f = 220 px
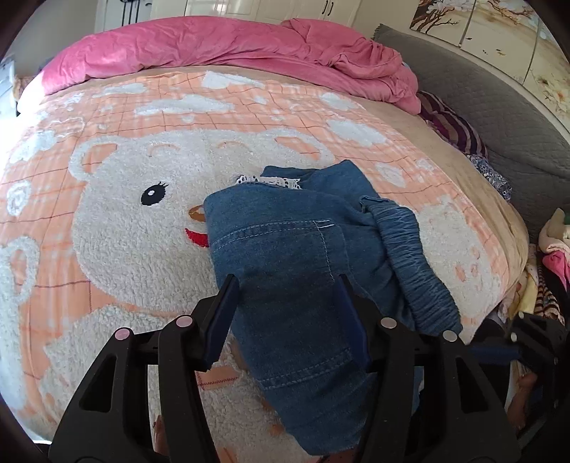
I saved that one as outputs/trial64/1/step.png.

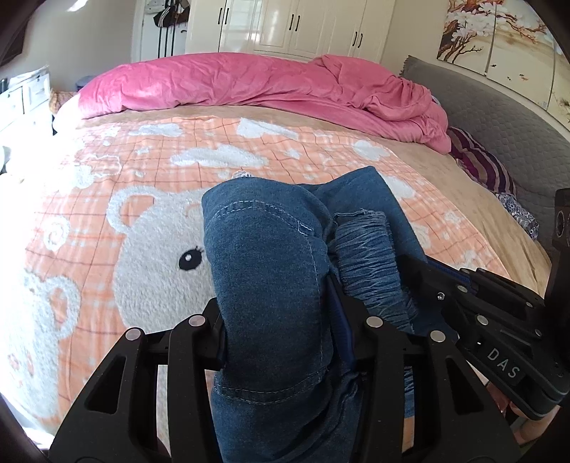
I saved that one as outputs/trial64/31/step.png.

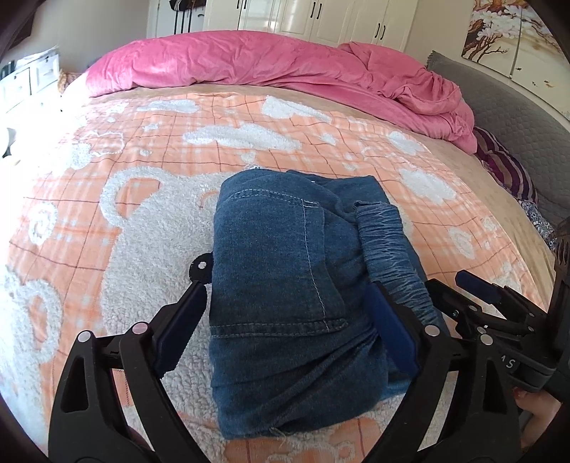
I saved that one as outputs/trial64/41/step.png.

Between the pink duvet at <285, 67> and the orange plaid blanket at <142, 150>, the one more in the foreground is the orange plaid blanket.
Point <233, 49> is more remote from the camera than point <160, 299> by 0.377 m.
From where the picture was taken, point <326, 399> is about 0.070 m away.
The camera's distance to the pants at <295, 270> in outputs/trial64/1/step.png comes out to 0.129 m.
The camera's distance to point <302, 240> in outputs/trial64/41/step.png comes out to 0.135 m.
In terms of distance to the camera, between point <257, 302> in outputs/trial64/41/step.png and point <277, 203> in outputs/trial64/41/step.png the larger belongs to point <277, 203> in outputs/trial64/41/step.png.
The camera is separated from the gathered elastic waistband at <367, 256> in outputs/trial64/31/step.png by 0.127 m.
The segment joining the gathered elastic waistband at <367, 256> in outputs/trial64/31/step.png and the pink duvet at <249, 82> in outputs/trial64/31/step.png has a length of 0.754 m.
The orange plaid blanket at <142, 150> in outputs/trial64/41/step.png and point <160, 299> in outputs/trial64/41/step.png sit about 0.231 m from each other.
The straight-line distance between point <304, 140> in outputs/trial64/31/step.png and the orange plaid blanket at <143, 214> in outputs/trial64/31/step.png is 0.383 m.
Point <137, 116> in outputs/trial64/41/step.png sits 0.331 m from the camera.
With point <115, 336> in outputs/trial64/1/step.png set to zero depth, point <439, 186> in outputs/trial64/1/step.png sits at 0.311 m.
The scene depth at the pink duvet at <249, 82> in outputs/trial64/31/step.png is 0.640 m.
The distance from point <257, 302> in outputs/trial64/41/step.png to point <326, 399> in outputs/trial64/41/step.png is 0.057 m.
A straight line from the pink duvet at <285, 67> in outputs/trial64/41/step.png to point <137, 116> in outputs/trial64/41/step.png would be 0.476 m long.
